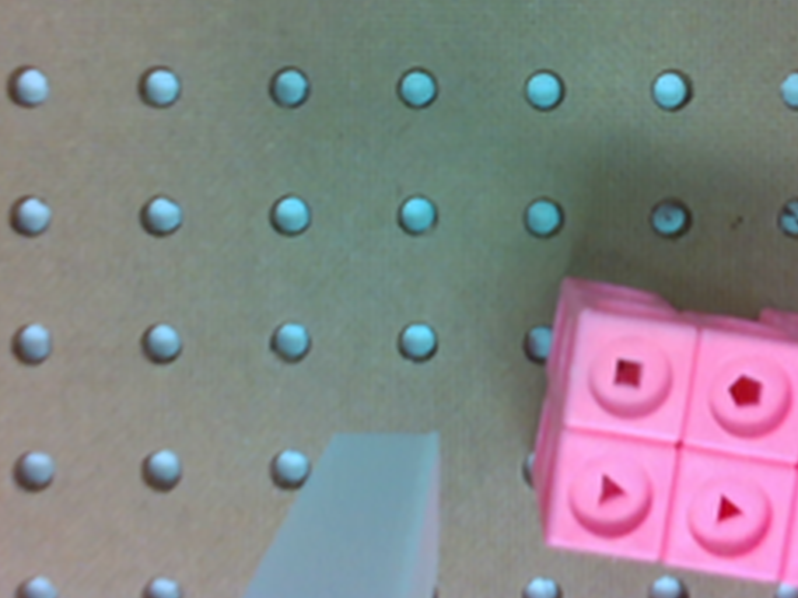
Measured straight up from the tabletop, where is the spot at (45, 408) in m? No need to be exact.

0.00 m.

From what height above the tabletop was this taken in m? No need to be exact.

0.21 m.

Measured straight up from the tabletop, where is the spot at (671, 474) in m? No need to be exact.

0.04 m.

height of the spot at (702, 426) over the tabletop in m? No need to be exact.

0.04 m.

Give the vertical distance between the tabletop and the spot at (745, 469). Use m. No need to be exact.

0.04 m.

